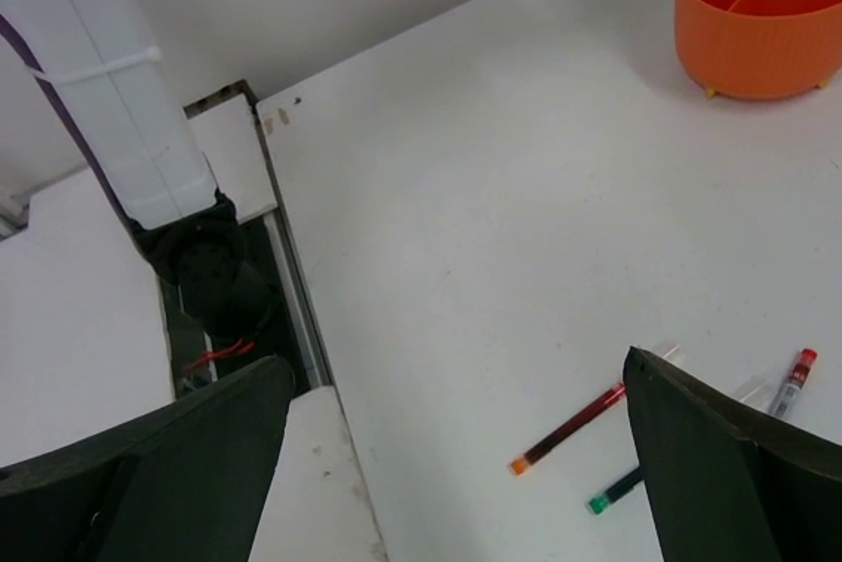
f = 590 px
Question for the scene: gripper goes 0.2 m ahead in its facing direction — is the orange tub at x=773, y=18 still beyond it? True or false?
true
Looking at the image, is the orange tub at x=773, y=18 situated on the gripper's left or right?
Right!
